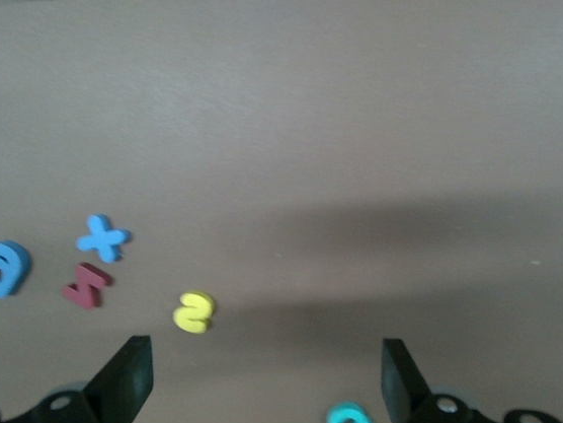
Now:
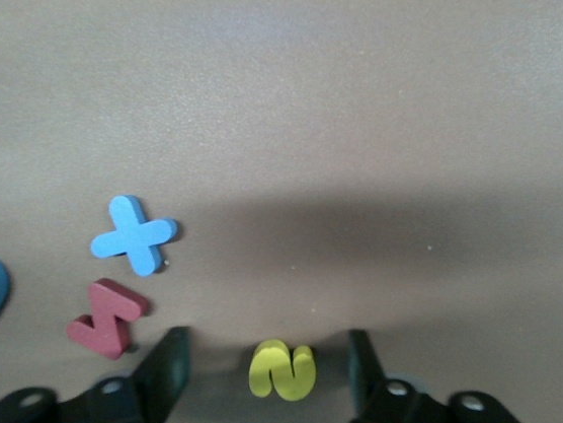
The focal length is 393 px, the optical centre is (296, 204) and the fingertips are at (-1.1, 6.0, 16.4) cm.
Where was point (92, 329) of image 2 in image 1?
[77, 292]
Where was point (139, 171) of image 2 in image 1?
[106, 199]
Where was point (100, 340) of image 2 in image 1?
[82, 299]
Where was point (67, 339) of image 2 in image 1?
[63, 297]
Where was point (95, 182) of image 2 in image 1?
[80, 204]
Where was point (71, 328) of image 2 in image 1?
[65, 290]
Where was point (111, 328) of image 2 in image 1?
[88, 292]
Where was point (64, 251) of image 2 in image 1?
[61, 244]
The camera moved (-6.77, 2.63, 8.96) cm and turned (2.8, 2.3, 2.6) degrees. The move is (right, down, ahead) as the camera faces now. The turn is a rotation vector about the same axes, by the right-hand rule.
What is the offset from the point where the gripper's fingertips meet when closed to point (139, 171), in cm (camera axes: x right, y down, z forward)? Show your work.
In image 1: (106, 199)
Lens distortion: small
Without the rotation = (106, 199) rotated by (-2.8, -2.3, -2.6) degrees = (86, 227)
Shift in y = 227 - 171 = 56 px
Pixels from centre = 227 - 204 = 23 px
Depth = (focal length × move down - pixels from centre × move ahead) / shift = (393 × 2.63 - 23 × 8.96) / 56 = (1033.59 - 206.08) / 56 = 827.51 / 56 = 14.8 cm
Right of the camera = (x - centre x) × depth / focal length = (139 - 296) × 14.8 / 393 = -5.9 cm
Down from the camera = (y - centre y) × depth / focal length = (171 - 204) × 14.8 / 393 = -1.2 cm
From the fingertips = (right, down, depth) - fingertips = (-5.9, -1.2, 14.8) - (-1.1, 6.0, 16.4) = (-4.8, -7.2, -1.6) cm
Is that point where the fingertips would close? no
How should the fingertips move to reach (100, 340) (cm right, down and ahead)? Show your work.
In image 1: (82, 299)
Lens distortion: small
Without the rotation = (82, 299) rotated by (-2.8, -2.3, -2.6) degrees = (63, 332)
Shift in x = 63 - 100 = -37 px
Pixels from centre = 63 - 296 = -233 px
Depth = (focal length × move right - pixels from centre × move ahead) / shift = (393 × (-6.77) - (-233) × 8.96) / (-37) = (-2660.61 - (-2087.68)) / (-37) = -572.93 / (-37) = 15.5 cm
Right of the camera = (x - centre x) × depth / focal length = (100 - 296) × 15.5 / 393 = -7.7 cm
Down from the camera = (y - centre y) × depth / focal length = (340 - 204) × 15.5 / 393 = 5.4 cm
From the fingertips = (right, down, depth) - fingertips = (-7.7, 5.4, 15.5) - (-1.1, 6.0, 16.4) = (-6.6, -0.6, -0.9) cm
Is that point where the fingertips would close? no
